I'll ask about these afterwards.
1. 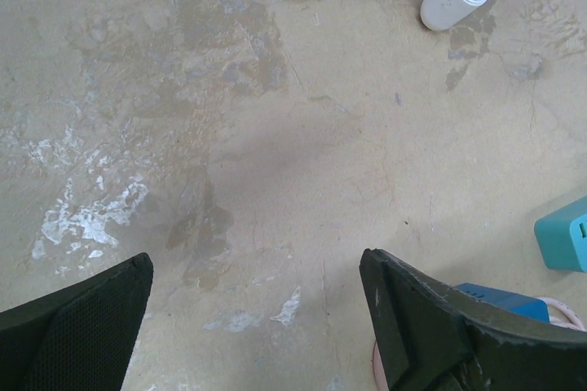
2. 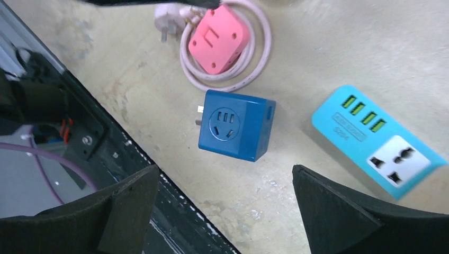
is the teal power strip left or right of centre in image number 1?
right
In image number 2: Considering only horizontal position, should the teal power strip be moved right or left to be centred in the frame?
left
